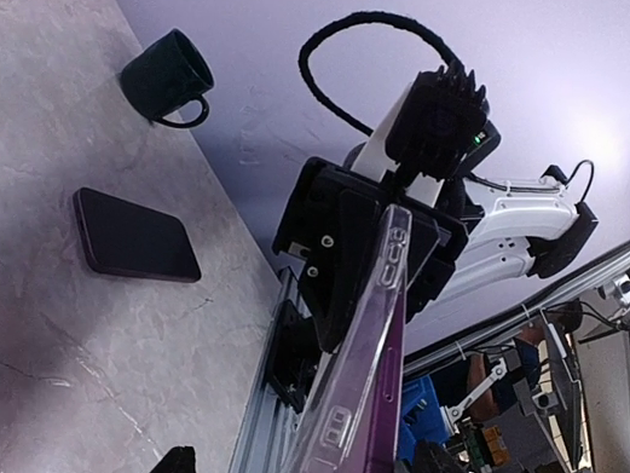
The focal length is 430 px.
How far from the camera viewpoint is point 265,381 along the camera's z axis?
449 mm

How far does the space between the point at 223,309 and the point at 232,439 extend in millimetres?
150

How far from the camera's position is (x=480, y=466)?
3.403 metres

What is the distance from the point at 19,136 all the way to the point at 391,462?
0.310m

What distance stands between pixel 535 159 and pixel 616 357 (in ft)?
13.946

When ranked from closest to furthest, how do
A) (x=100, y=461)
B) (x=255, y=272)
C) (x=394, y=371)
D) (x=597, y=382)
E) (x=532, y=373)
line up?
(x=394, y=371) → (x=100, y=461) → (x=255, y=272) → (x=532, y=373) → (x=597, y=382)

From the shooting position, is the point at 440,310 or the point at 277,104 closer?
the point at 277,104

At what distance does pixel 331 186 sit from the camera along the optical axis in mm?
220

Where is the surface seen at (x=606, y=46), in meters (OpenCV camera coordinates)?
(0.537, -0.353, 0.607)

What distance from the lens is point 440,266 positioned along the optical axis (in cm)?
23.6

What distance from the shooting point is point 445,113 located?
0.573ft

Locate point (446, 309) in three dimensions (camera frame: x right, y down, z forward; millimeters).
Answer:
(245, 133, 761)

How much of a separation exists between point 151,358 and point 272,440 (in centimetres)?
16.8

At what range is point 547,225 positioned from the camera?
1.580ft

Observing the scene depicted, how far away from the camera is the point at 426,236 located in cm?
20.9

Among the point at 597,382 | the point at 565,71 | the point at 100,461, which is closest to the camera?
the point at 100,461

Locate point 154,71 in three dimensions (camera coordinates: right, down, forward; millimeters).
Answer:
(-182, -190, 442)

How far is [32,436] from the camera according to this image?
0.536 ft

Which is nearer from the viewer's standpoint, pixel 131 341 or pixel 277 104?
pixel 131 341

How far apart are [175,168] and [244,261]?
0.157 meters

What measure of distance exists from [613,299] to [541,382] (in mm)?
230

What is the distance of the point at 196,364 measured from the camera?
34.2 cm

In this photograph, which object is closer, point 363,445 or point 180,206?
point 363,445
